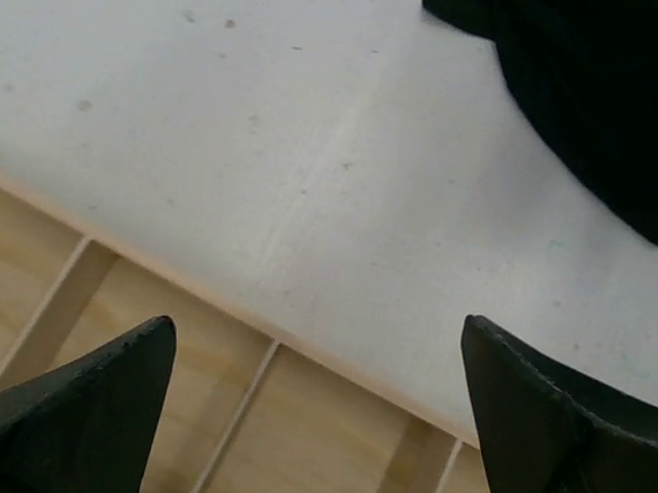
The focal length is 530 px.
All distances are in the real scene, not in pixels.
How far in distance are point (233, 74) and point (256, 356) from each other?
7.14 inches

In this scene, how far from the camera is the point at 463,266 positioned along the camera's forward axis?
0.33 metres

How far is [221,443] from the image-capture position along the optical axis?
0.970 feet

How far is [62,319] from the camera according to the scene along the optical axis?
285mm

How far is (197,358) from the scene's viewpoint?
1.009 ft

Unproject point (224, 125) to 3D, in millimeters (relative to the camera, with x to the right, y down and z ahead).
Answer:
(-67, -77, 338)

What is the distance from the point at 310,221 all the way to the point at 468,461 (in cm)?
17.1

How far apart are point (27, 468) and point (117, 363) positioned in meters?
0.03

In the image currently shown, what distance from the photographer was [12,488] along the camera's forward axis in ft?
0.25

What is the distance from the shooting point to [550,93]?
35.8 cm

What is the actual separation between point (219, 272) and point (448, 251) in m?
0.14

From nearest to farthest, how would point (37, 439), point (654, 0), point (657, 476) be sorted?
point (657, 476) → point (37, 439) → point (654, 0)

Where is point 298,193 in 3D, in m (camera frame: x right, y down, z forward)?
(-0.019, -0.034, 0.334)

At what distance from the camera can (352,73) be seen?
35.3cm

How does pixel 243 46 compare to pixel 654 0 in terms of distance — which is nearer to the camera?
pixel 243 46

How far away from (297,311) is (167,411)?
9.2 centimetres

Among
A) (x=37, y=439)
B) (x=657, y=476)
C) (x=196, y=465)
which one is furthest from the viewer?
(x=196, y=465)

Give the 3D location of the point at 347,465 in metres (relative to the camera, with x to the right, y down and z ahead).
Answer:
(0.011, 0.125, 0.302)

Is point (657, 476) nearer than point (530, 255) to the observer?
Yes

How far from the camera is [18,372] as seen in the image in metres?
0.27

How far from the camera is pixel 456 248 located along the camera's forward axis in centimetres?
33.6

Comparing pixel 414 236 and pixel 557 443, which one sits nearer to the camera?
pixel 557 443

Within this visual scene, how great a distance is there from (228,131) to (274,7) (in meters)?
0.10
